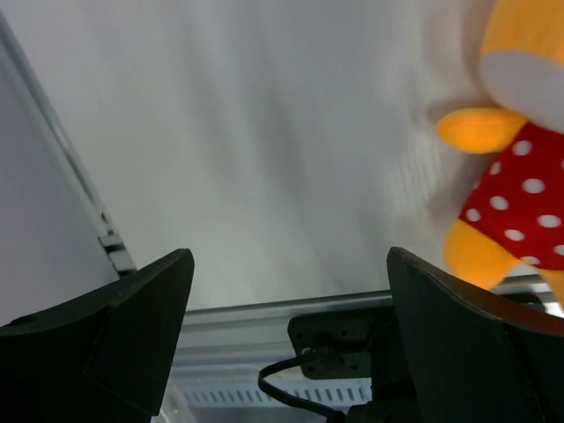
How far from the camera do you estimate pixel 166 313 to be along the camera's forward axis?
0.118 meters

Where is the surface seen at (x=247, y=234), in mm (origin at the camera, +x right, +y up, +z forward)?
(-32, -18, 280)

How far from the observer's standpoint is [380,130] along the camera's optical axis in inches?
8.86

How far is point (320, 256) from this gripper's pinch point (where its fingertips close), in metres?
0.131

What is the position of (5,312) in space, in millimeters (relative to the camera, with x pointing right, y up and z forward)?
(-233, -83, 283)

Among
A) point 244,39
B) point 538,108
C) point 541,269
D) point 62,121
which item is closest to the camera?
point 538,108

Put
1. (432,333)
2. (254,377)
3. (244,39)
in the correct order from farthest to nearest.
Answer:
(254,377)
(244,39)
(432,333)

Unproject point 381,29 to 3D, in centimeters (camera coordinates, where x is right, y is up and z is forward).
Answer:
(5.5, 10.7, 20.0)

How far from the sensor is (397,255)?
5.31 inches

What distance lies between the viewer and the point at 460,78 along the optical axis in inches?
7.98

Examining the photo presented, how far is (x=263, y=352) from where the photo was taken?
333 millimetres

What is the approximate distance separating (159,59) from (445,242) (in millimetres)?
223

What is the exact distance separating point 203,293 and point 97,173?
13.8 cm

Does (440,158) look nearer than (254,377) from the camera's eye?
Yes

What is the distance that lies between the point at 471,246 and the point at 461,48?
115 mm

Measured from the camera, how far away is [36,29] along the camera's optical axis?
0.240 metres

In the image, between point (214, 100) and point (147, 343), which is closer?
point (147, 343)

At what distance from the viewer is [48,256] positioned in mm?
322

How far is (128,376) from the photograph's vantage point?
92 millimetres

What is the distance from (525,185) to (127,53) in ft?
0.845

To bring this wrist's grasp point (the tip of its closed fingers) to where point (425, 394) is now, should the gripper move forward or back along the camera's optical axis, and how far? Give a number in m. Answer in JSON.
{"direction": "back", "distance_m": 0.042}

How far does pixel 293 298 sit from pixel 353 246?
0.244 feet

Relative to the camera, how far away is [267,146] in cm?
24.5

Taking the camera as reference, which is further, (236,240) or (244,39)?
(236,240)

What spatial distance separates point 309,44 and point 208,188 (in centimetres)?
12.7

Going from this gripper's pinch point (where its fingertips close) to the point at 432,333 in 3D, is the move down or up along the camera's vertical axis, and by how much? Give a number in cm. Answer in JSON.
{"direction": "down", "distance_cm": 1.7}

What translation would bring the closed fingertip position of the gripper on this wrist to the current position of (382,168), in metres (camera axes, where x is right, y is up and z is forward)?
(0.064, 0.049, 0.087)
